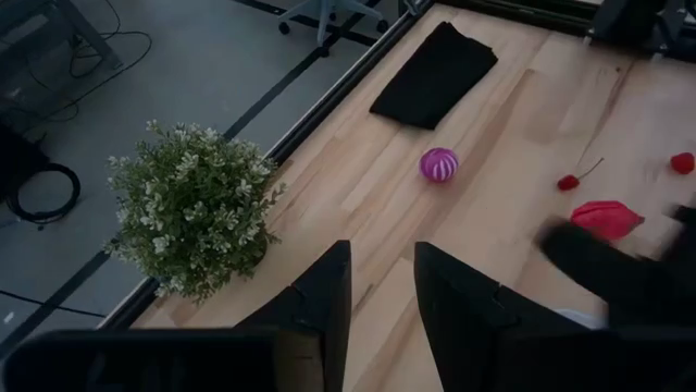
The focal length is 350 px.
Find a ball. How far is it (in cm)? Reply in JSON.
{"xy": [438, 161], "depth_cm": 49.0}
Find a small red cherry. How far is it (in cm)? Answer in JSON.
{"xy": [680, 159], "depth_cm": 46.8}
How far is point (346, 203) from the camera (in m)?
0.53
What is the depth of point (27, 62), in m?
2.28
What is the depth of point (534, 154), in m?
0.53
